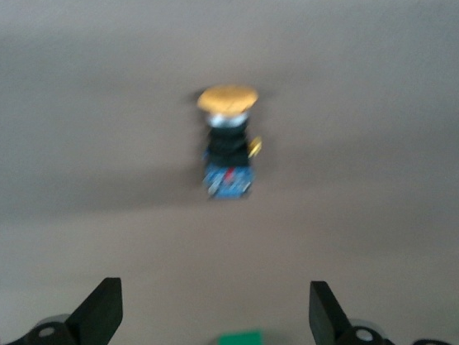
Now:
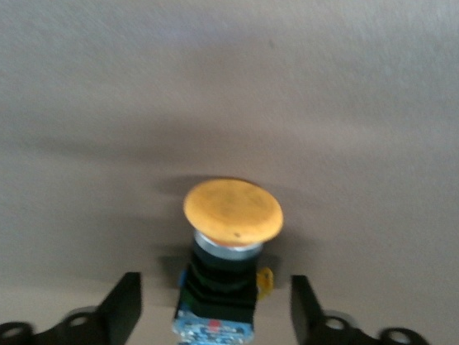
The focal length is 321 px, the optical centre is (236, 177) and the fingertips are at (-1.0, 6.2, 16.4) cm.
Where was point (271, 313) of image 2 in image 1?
[265, 176]
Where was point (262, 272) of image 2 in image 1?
[253, 142]
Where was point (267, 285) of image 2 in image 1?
[258, 149]
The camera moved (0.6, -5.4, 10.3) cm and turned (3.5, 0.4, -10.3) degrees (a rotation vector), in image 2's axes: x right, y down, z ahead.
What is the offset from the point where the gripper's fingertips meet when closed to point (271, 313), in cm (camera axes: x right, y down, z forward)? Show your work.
Same point in image 1: (265, 176)
Lens distortion: small
With the camera's turn undone = (265, 176) rotated by (-3.5, -0.4, 10.3) degrees = (261, 201)
Shift in y = 201 - 313 = -112 px
Pixels from centre = 201 - 177 = 24 px
Depth = (focal length * move down - pixels from centre * move ahead) / shift = (321 * (-5.4) - 24 * 10.3) / (-112) = (-1733.4 - 247.2) / (-112) = -1980.6 / (-112) = 17.7 cm
Right of the camera = (x - centre x) * depth / focal length = (271 - 236) * 17.7 / 321 = 1.9 cm
Down from the camera = (y - centre y) * depth / focal length = (313 - 177) * 17.7 / 321 = 7.5 cm
Offset = (right, down, depth) - fingertips = (1.9, 7.5, 17.7) - (-1.0, 6.2, 16.4) = (2.9, 1.3, 1.3) cm
Would the fingertips close on that exact spot? maybe
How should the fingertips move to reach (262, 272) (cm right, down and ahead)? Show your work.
Same point in image 1: (253, 142)
Lens distortion: small
With the camera's turn undone = (253, 142) rotated by (-3.5, -0.4, 10.3) degrees = (255, 165)
Shift in y = 165 - 272 = -107 px
Pixels from centre = 165 - 177 = -12 px
Depth = (focal length * move down - pixels from centre * move ahead) / shift = (321 * (-5.4) - (-12) * 10.3) / (-107) = (-1733.4 - (-123.6)) / (-107) = -1609.8 / (-107) = 15.0 cm
Right of the camera = (x - centre x) * depth / focal length = (262 - 236) * 15.0 / 321 = 1.2 cm
Down from the camera = (y - centre y) * depth / focal length = (272 - 177) * 15.0 / 321 = 4.4 cm
Offset = (right, down, depth) - fingertips = (1.2, 4.4, 15.0) - (-1.0, 6.2, 16.4) = (2.2, -1.8, -1.4) cm
Would the fingertips close on that exact spot? no
